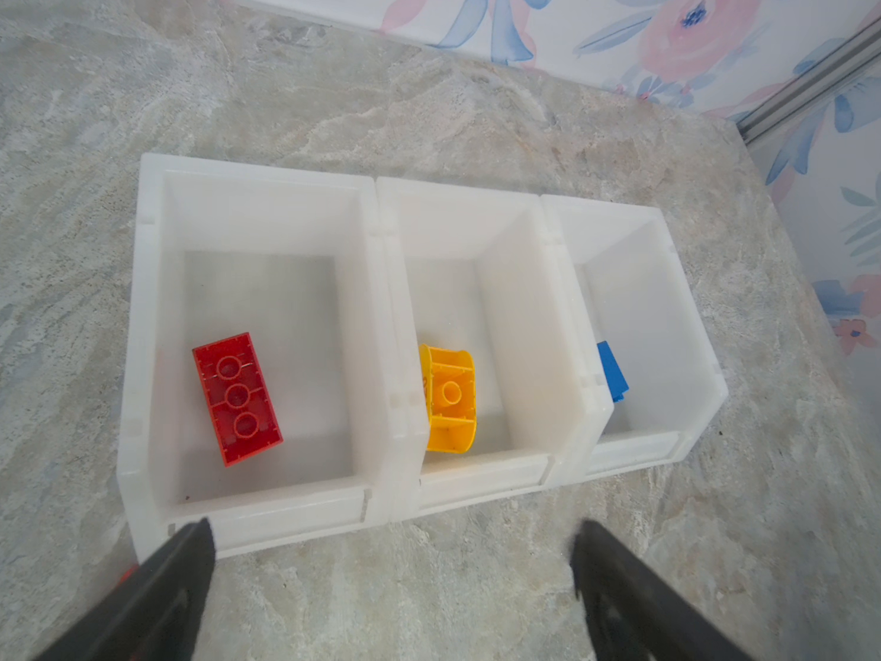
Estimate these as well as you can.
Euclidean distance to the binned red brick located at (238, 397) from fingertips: 161 mm
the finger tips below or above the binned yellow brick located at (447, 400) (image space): below
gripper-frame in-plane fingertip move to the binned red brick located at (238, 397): left by 86 mm and down by 55 mm
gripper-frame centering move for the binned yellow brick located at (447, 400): right by 36 mm and down by 65 mm
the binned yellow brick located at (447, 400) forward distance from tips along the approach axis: 134 mm
